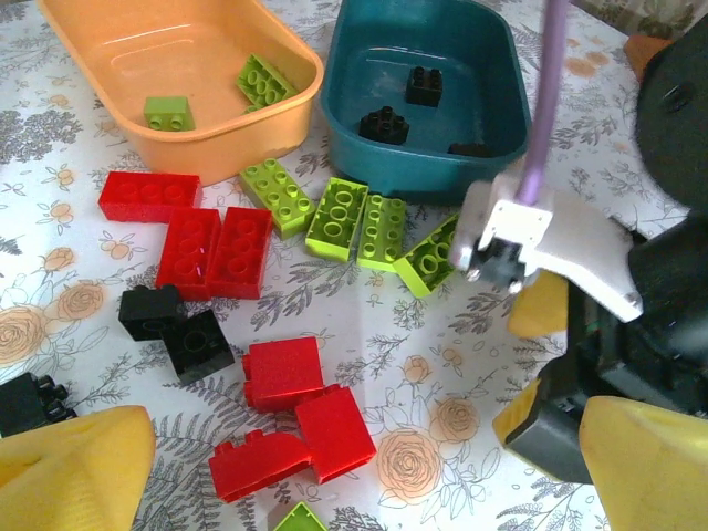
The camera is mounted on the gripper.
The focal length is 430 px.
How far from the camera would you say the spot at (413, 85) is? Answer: About 16 in.
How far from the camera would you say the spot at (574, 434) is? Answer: About 7 in.
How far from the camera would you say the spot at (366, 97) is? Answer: About 17 in.
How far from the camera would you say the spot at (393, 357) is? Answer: About 11 in.
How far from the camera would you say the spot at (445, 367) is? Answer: About 11 in.
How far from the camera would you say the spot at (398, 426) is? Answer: About 10 in.
